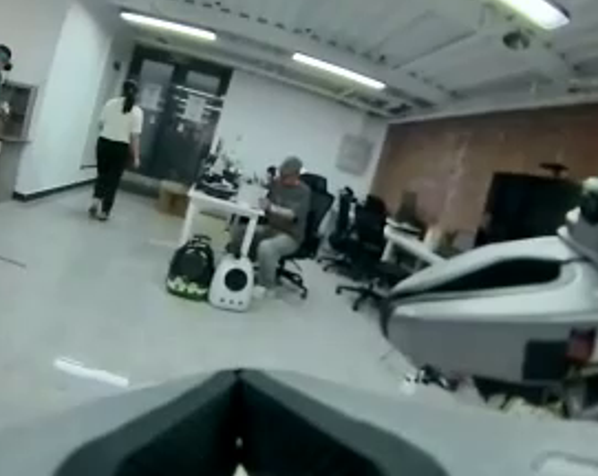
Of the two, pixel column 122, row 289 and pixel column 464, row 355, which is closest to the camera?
Pixel column 464, row 355

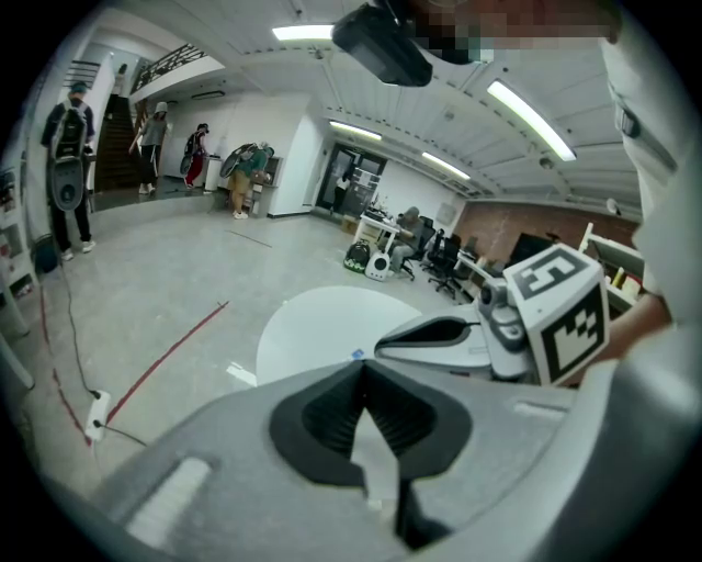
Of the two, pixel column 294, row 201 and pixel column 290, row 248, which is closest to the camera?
Pixel column 290, row 248

